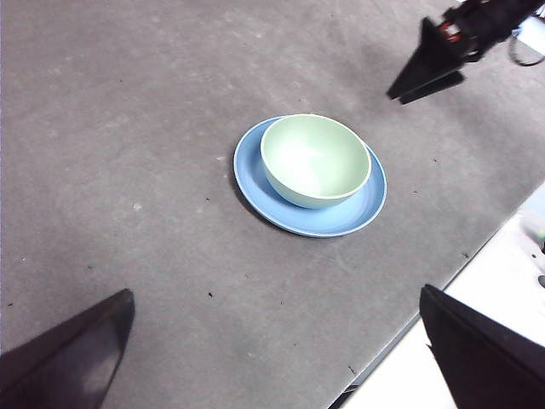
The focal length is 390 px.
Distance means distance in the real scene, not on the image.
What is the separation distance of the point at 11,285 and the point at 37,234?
57mm

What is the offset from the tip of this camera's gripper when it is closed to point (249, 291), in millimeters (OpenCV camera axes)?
(-33, 62, 286)

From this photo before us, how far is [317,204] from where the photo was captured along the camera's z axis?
0.45 meters

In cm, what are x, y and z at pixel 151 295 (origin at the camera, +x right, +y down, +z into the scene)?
(-12.8, 9.0, 38.8)

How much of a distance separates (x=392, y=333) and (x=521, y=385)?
357mm

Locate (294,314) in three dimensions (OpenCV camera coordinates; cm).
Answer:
(1.6, 11.5, 40.4)

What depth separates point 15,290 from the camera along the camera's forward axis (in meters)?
0.37

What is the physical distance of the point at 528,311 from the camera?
1.494ft

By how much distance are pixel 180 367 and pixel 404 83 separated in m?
0.44

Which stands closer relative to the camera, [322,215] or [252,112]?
[322,215]

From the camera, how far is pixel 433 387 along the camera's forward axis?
1.269 ft

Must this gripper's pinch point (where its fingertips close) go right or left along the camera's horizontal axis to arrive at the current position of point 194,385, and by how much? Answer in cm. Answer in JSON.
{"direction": "left", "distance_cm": 7.7}

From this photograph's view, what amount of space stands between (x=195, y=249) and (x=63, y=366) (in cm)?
34.0

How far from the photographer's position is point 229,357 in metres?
0.37

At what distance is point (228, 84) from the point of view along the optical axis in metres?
0.60

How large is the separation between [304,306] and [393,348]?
10.2 centimetres

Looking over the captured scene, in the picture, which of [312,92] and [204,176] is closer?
[204,176]

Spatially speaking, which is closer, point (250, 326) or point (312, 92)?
point (250, 326)

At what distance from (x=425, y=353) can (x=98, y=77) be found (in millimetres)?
553

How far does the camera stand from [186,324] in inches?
14.87

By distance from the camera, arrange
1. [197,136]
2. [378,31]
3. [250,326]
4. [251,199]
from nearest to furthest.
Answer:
[250,326]
[251,199]
[197,136]
[378,31]

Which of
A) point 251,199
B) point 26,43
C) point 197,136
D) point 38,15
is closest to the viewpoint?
point 251,199

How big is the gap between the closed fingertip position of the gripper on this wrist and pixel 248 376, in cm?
27.3

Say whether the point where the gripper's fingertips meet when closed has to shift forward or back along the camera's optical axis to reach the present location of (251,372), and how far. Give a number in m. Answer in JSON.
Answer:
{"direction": "forward", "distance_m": 0.241}

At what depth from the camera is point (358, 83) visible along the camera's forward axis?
664mm

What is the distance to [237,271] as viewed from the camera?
41.9 centimetres

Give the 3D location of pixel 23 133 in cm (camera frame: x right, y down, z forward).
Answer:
(-31.2, -8.8, 47.5)
